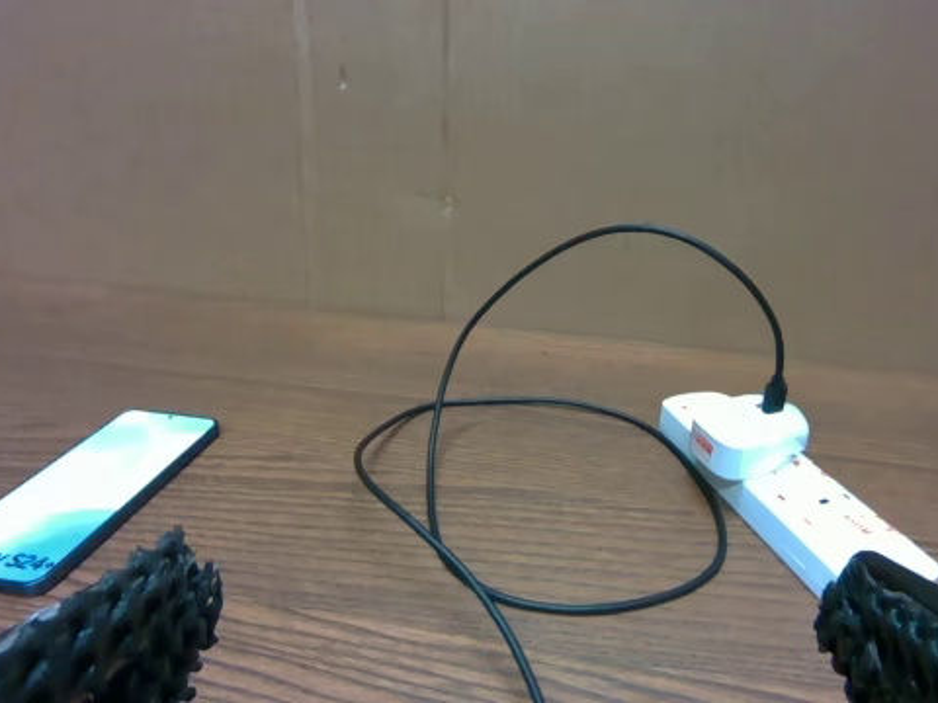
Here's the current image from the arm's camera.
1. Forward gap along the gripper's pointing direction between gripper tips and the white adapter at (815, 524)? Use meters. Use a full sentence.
In the pointing direction, the distance still to close between the jaws and the white adapter at (815, 524) is 0.211 m.
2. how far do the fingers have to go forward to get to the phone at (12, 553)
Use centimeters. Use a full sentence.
Measured along the approach axis, the fingertips are short of the phone at (12, 553) by 18.1 cm.
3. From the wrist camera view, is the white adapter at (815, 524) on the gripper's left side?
No.
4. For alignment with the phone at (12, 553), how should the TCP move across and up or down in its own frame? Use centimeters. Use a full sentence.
To line the gripper up with the phone at (12, 553) in its own frame, it should move 27.4 cm left and 16.3 cm down.
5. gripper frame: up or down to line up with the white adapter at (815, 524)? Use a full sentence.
To aim directly at the white adapter at (815, 524), the end effector must shift, in its own frame, down.
